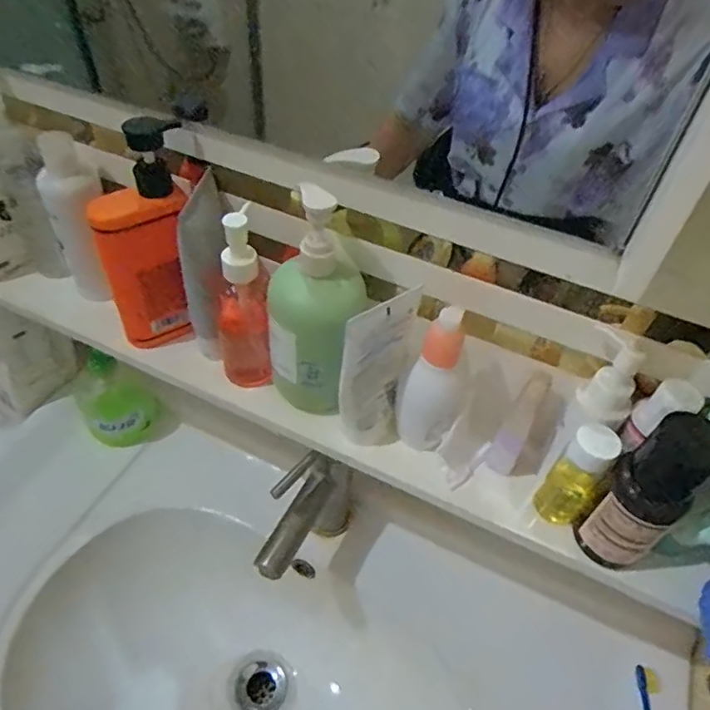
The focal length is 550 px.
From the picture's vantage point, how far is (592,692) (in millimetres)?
549

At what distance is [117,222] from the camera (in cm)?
43.8

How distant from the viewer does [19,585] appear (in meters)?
0.598

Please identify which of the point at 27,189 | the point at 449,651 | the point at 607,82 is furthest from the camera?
the point at 607,82

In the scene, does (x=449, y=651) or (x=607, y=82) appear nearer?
(x=449, y=651)

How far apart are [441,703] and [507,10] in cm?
85.3

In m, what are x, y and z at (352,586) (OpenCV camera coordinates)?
(-0.003, 0.273, 0.649)

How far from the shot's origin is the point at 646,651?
0.551 m

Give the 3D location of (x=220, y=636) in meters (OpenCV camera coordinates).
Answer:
(-0.160, 0.336, 0.658)

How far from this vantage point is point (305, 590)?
66.1 centimetres

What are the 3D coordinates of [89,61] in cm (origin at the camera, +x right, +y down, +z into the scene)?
(-37.6, -41.4, 77.9)

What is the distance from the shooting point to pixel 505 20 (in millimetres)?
734

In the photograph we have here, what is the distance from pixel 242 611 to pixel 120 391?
0.311 m

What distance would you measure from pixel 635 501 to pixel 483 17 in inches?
27.16

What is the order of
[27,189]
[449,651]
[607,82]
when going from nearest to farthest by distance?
1. [27,189]
2. [449,651]
3. [607,82]

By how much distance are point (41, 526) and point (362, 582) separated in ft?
1.236

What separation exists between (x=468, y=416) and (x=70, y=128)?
445 mm

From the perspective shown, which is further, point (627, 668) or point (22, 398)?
point (22, 398)

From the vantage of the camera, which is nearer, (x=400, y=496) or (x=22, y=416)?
(x=400, y=496)

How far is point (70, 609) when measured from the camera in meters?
0.615

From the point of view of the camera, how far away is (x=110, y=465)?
69.0 cm

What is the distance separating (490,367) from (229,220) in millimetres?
238

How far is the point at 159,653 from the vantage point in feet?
2.086
